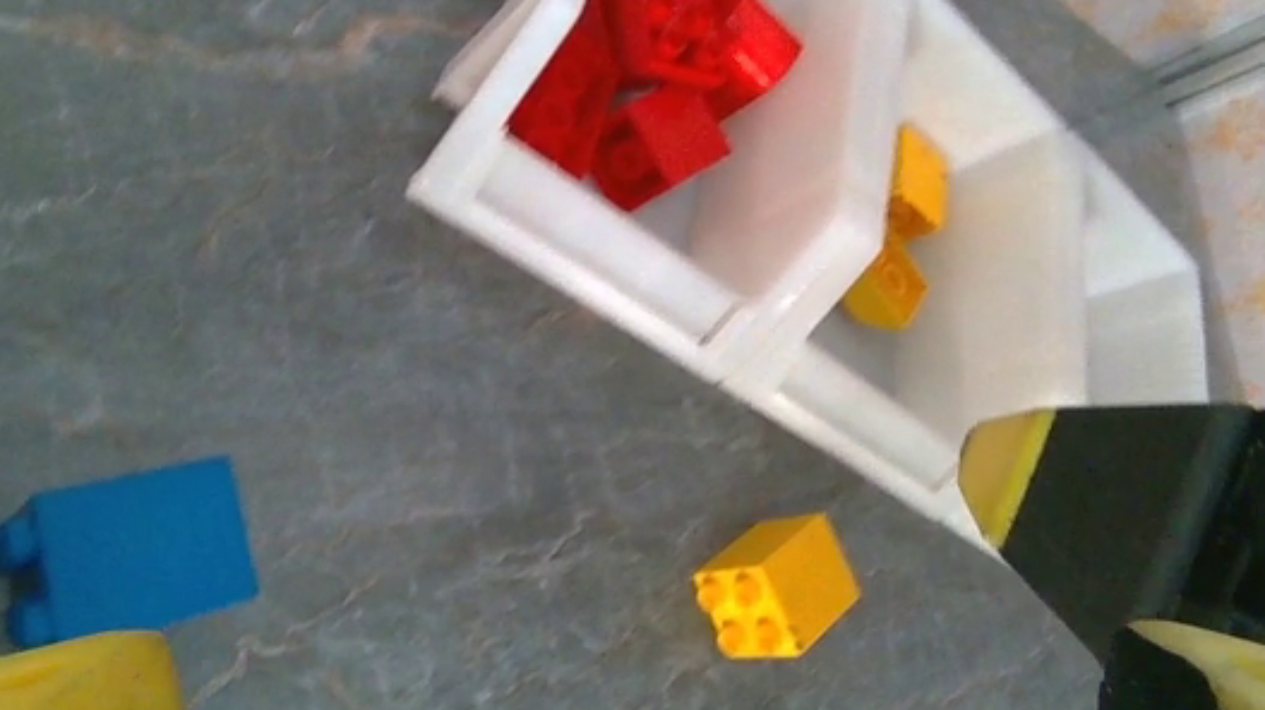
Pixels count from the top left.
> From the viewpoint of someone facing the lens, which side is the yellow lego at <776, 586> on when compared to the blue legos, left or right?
left
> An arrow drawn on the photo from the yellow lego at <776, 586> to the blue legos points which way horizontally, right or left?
left
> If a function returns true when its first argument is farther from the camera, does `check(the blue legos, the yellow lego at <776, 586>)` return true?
no
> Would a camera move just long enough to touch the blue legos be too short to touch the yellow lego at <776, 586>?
yes
